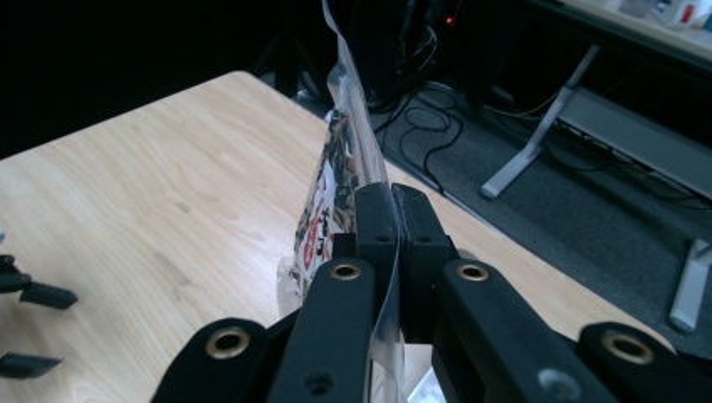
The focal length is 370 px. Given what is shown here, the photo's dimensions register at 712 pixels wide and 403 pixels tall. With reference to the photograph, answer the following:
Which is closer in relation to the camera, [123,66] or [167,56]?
[123,66]

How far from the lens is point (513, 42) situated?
1.324 m

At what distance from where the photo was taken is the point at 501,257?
48.2 cm

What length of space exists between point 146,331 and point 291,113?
40.0 centimetres

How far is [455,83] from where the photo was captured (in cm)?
190.7

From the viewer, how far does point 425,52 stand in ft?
5.904

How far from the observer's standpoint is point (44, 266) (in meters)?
0.396

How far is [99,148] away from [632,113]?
1.560 meters

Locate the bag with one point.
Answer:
(340, 180)

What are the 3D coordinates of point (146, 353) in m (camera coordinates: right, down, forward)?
(-0.201, 0.147, 0.350)

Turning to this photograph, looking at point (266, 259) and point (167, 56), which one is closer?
point (266, 259)

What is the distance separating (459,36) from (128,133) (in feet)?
5.417

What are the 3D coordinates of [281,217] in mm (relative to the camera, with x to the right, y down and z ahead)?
(-97, 21, 480)

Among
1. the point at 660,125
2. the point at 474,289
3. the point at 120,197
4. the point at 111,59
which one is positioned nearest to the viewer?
the point at 474,289

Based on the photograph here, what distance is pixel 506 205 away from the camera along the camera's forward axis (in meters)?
1.421

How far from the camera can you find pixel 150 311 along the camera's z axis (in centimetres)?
37.8

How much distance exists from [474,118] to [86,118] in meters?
1.565

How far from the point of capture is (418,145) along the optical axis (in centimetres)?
159.4
